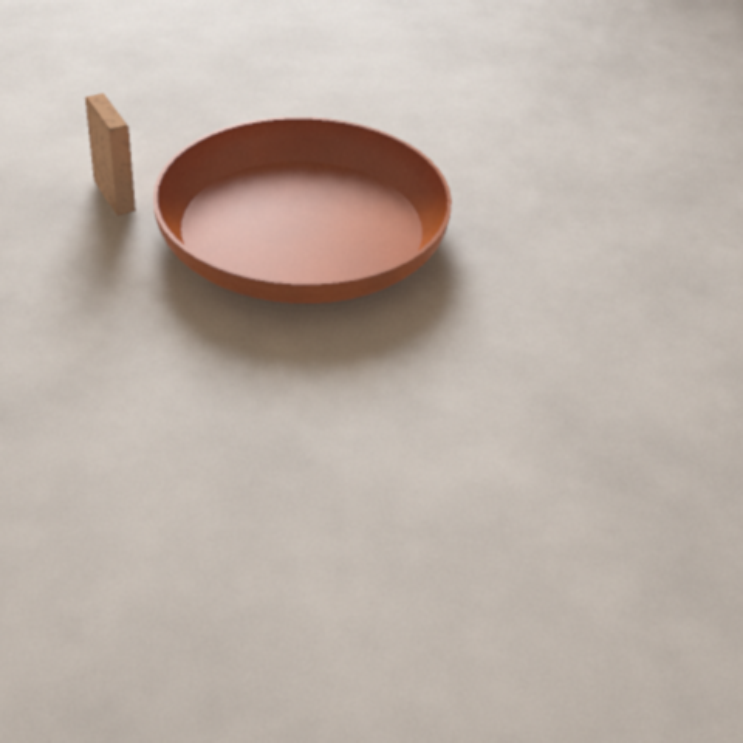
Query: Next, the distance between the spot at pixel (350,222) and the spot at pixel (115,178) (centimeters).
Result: approximately 12.0 centimetres
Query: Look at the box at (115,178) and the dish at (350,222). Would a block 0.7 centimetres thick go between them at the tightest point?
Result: yes
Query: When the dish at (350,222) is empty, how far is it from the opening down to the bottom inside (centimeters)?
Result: approximately 2.0 centimetres
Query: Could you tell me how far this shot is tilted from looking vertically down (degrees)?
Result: approximately 49°
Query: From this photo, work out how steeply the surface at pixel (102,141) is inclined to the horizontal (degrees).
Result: approximately 90°
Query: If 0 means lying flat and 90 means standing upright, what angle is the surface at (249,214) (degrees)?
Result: approximately 0°
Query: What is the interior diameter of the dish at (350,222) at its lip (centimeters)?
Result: approximately 14.3 centimetres
